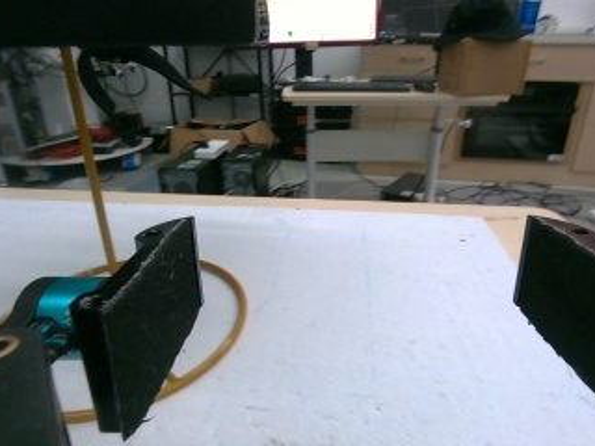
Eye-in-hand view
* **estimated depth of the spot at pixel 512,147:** 2.43 metres
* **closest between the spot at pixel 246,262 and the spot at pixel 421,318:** the spot at pixel 421,318
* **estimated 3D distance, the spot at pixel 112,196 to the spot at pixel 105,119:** 2.99 metres
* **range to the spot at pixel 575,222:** 1.95 metres
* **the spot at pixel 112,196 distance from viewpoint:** 0.51 metres
